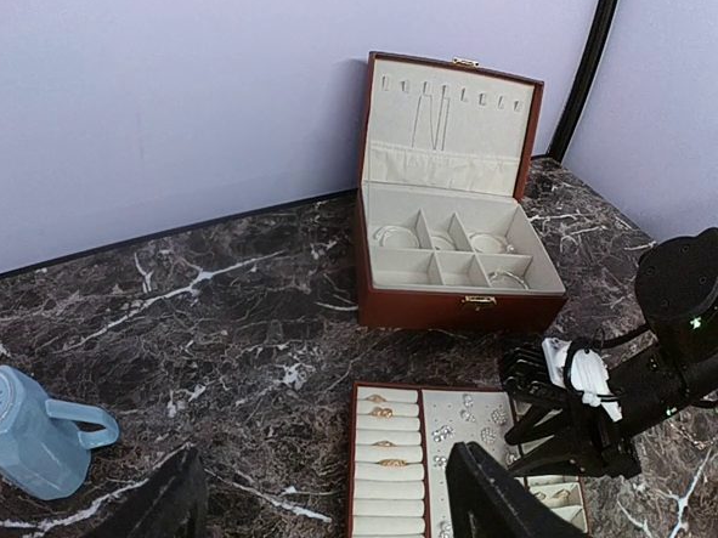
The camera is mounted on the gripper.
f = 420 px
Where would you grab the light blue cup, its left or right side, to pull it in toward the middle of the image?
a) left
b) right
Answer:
b
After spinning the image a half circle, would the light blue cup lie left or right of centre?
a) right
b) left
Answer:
a
